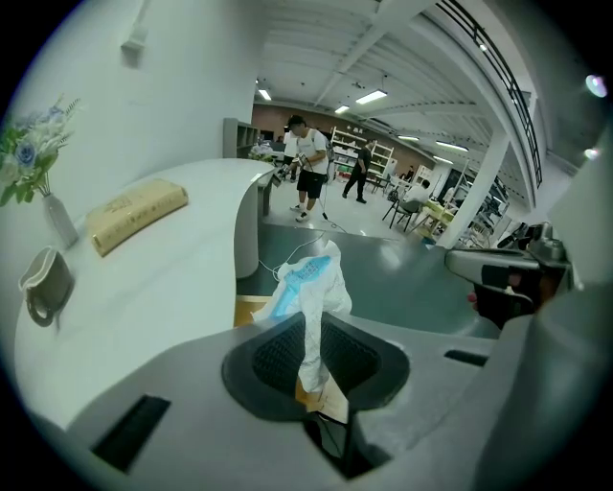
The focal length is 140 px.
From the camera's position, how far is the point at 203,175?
0.438 metres

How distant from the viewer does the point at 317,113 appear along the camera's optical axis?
13.927 ft

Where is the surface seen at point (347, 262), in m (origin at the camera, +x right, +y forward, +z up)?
(0.370, 1.367, -0.182)

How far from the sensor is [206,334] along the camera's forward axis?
11.2cm

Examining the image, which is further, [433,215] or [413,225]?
[413,225]

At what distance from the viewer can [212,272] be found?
167 millimetres

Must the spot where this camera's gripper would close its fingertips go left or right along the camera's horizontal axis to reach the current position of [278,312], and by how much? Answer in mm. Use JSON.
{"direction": "left", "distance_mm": 31}

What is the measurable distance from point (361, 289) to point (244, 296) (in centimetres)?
107.0

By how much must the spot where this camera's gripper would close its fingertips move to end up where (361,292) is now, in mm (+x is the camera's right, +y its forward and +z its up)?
(425, 1009, -346)

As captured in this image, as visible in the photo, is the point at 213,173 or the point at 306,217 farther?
the point at 306,217

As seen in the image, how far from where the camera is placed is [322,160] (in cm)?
176.1

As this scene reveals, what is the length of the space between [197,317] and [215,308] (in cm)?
2.2

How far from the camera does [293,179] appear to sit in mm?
3785

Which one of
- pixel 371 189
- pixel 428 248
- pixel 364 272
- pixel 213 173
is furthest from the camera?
pixel 371 189

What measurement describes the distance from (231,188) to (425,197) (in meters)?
3.789

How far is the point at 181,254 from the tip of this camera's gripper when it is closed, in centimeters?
21.0

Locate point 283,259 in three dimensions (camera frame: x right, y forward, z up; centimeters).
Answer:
(-21.4, 122.8, -13.7)

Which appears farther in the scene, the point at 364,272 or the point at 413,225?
the point at 413,225

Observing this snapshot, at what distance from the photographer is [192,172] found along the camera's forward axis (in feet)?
1.518

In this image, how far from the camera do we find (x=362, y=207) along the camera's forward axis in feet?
11.034

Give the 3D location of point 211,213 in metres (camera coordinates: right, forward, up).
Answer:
(-0.205, 0.267, 0.063)

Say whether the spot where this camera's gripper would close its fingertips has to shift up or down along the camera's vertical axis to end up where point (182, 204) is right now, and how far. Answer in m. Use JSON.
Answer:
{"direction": "up", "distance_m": 0.141}

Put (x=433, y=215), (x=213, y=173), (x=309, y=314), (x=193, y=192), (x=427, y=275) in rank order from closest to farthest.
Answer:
(x=309, y=314) → (x=193, y=192) → (x=213, y=173) → (x=427, y=275) → (x=433, y=215)

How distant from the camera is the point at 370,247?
164.6 centimetres

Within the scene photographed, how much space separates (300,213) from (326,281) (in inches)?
95.17

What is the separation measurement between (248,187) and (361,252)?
1389mm

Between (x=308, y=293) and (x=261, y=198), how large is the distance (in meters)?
1.519
